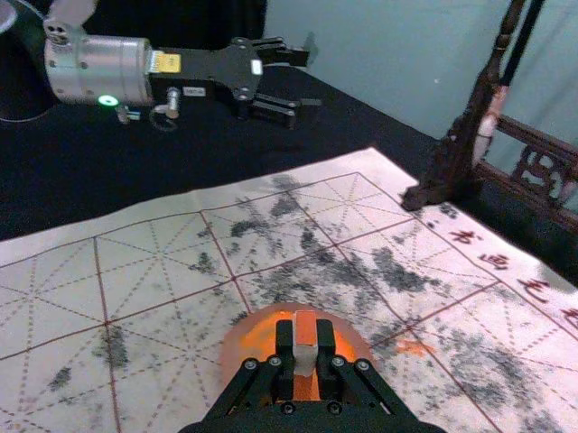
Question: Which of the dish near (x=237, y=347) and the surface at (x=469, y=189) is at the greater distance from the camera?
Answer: the surface at (x=469, y=189)

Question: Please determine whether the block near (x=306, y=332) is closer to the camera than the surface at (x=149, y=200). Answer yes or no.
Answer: yes

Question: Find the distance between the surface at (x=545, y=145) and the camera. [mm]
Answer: about 273 millimetres

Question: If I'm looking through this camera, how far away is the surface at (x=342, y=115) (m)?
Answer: about 0.570 metres

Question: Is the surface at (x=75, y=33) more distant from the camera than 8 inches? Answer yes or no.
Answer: yes

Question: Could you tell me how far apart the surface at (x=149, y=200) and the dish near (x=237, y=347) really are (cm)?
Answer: about 20.8 centimetres

